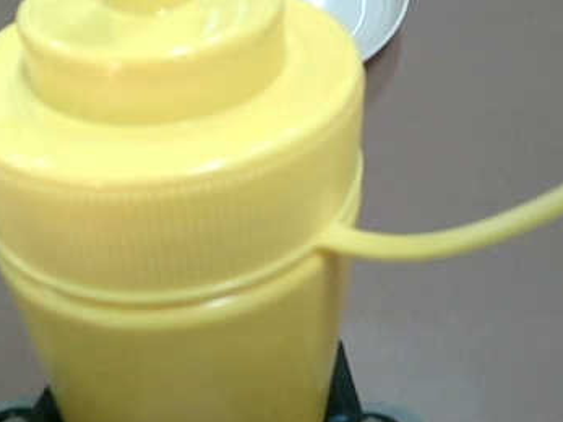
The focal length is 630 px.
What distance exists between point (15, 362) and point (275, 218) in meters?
0.32

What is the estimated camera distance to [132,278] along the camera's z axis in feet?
0.25

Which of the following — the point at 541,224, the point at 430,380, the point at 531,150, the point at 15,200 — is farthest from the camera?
the point at 531,150

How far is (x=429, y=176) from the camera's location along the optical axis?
1.313 ft

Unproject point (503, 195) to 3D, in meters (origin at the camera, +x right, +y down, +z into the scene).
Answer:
(0.138, -0.010, 0.397)

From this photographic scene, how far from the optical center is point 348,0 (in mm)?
451

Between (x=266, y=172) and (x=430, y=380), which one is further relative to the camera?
(x=430, y=380)

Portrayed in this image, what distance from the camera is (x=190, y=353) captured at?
86 millimetres

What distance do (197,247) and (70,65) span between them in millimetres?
26

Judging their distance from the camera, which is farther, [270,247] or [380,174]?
[380,174]

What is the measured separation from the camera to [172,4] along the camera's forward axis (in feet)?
0.26

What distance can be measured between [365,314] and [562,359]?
0.11m

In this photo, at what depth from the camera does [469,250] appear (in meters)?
0.37

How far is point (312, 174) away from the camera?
77 mm

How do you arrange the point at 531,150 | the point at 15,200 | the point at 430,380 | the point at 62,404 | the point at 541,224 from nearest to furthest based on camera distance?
the point at 15,200 → the point at 62,404 → the point at 430,380 → the point at 541,224 → the point at 531,150

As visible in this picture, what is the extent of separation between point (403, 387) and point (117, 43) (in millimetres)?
309

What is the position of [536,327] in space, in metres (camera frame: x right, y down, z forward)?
(0.142, 0.064, 0.364)

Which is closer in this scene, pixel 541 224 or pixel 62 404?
pixel 62 404

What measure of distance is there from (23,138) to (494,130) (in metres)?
0.39

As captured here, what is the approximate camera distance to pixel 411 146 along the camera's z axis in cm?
40.9

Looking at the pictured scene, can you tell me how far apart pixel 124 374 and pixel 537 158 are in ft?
1.23

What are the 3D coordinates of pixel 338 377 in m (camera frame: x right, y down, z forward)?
(0.012, 0.035, 0.141)

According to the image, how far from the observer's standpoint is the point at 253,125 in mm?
73
